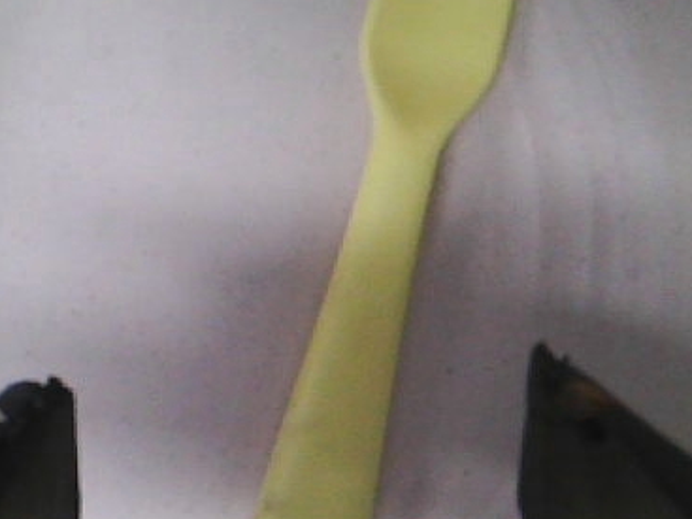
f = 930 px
In this image, the depth of the plate at x=134, y=136 is roughly 6.9 inches.
In this image, the depth of the fork at x=387, y=257 is roughly 6.7 inches.
In this image, the depth of the point at x=513, y=251 is roughly 7.2 inches.
In this image, the depth of the point at x=266, y=295 is roughly 7.0 inches.
In this image, the depth of the point at x=302, y=504 is roughly 6.7 inches.
